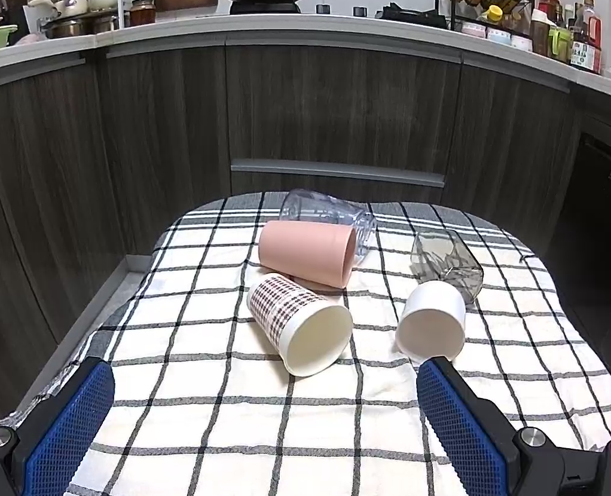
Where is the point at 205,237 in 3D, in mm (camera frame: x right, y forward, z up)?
(-145, 522, 16)

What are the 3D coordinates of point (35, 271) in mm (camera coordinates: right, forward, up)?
(-625, 687, -51)

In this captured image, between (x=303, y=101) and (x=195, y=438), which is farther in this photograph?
(x=303, y=101)

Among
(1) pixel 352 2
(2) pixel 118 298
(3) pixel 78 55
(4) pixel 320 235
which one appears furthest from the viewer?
(1) pixel 352 2

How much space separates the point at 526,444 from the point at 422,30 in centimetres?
90.8

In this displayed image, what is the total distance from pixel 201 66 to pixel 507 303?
33.49 inches

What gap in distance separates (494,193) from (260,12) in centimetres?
86.6

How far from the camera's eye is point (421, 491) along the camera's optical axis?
0.743ft

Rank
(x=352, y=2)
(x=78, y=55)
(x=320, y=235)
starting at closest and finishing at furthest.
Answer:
1. (x=320, y=235)
2. (x=78, y=55)
3. (x=352, y=2)

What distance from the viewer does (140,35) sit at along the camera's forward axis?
0.762 meters

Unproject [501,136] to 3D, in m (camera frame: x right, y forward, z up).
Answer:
(0.547, 0.878, 0.305)

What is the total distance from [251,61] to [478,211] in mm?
754

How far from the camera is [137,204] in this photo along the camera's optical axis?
3.447 ft

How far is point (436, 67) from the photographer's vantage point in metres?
0.803

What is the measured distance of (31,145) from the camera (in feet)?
2.054

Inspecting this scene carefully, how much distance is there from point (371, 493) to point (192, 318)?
25.3 cm

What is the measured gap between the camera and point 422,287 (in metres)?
0.360

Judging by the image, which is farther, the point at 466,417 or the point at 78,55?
the point at 78,55

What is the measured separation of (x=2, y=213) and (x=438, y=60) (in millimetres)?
1059

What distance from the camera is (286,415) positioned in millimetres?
285

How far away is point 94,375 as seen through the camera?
85 mm

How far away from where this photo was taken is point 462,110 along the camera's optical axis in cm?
85.5

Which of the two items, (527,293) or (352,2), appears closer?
(527,293)
